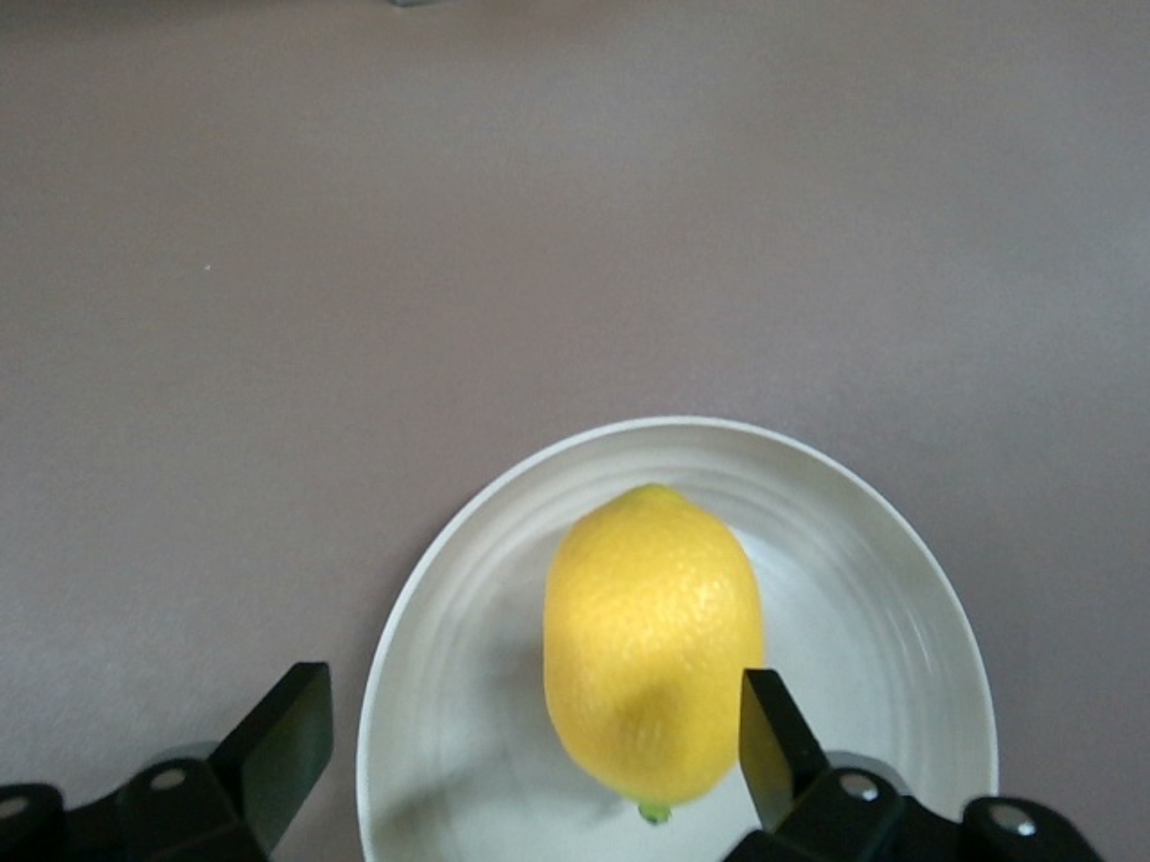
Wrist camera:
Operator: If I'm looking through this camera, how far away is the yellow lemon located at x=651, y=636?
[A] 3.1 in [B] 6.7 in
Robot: B
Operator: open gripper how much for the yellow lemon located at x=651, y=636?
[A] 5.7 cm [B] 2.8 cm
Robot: A
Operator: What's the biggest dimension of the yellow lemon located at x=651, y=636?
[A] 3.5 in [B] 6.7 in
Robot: A
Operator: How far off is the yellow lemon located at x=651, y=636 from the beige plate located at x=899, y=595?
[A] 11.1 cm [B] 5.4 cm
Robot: A
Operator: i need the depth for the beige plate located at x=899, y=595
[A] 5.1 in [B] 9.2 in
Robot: B
